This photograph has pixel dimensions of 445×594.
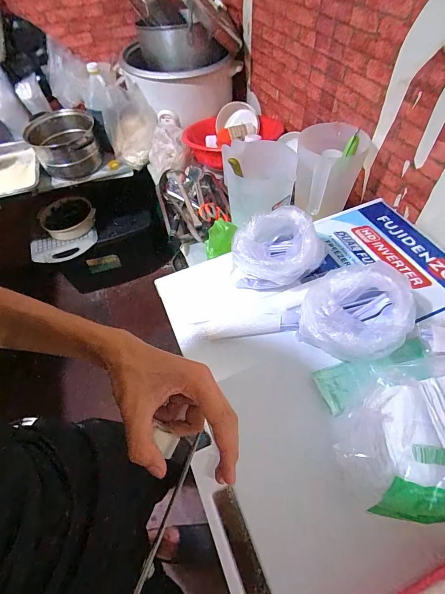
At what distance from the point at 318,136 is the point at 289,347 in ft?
2.007

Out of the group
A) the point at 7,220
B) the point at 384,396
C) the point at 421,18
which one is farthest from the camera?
the point at 7,220

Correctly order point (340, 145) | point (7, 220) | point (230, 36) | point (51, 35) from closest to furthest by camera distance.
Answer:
point (340, 145), point (230, 36), point (51, 35), point (7, 220)

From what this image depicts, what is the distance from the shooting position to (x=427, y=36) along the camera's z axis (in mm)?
601

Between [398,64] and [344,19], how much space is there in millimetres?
214

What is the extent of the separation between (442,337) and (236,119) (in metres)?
1.041

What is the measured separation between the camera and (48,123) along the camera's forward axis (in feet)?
3.882

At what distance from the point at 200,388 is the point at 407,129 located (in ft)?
2.518

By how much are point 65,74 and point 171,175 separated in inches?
24.38

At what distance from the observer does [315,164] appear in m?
0.728

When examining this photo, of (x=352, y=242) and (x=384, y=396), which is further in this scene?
(x=352, y=242)

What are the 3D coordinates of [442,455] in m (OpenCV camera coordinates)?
(0.245, 0.176, 0.348)

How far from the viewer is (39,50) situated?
3.862 feet

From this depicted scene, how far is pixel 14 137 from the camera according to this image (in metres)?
1.261

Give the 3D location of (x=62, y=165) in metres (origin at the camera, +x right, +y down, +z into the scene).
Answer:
(-0.593, -0.485, 1.154)

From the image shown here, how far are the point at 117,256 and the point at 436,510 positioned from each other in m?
1.516

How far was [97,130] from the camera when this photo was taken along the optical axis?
1.197m

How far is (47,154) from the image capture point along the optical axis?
1125mm

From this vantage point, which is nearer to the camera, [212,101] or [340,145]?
[340,145]

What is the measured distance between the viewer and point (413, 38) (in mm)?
631

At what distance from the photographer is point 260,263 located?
0.532 metres

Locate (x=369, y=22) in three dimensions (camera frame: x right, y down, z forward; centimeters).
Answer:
(33.1, -61.7, 70.1)

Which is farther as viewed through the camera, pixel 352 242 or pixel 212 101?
pixel 212 101
